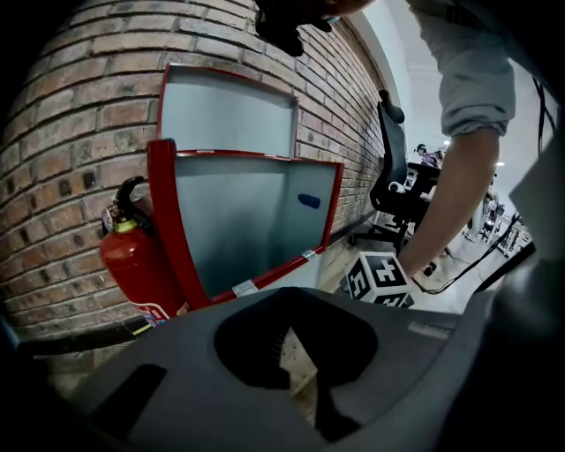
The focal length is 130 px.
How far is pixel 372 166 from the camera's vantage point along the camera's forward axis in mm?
1040

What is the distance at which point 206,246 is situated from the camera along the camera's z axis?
0.32 meters

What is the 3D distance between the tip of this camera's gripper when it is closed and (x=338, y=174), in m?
0.26

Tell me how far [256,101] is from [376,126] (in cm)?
115.6

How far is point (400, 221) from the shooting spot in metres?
0.79

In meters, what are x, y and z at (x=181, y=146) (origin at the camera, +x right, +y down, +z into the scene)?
(-0.208, -0.157, 0.204)

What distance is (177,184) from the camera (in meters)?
0.22

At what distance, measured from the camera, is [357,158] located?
0.79 meters

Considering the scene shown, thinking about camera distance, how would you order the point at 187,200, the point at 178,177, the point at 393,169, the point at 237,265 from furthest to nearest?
the point at 393,169 > the point at 237,265 > the point at 187,200 > the point at 178,177

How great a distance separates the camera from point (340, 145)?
0.60 metres

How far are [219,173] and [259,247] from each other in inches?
10.62

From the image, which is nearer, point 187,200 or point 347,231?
point 187,200

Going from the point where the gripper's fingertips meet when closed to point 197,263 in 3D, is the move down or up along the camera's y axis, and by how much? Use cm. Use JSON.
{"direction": "down", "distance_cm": 5.2}

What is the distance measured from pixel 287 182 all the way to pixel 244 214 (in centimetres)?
17.1

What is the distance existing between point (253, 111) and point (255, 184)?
197 mm

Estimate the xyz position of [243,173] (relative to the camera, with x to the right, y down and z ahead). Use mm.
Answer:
(-106, -128, 315)

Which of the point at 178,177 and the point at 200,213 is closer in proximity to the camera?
the point at 178,177

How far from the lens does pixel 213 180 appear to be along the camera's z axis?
0.898 feet

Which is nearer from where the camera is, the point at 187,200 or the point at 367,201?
the point at 187,200

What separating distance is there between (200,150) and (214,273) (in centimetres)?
33.0

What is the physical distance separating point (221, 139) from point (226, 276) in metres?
0.39

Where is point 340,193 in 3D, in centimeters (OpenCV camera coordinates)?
(33.9, -18.9, 77.9)

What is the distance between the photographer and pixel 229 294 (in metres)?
0.20

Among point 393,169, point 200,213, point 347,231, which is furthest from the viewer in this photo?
point 347,231

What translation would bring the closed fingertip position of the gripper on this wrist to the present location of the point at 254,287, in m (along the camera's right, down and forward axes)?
(-0.060, 0.054, 0.102)

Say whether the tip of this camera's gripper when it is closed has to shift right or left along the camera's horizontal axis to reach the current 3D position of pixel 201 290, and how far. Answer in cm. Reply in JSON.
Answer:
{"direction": "left", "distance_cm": 12.4}

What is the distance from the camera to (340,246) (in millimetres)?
921
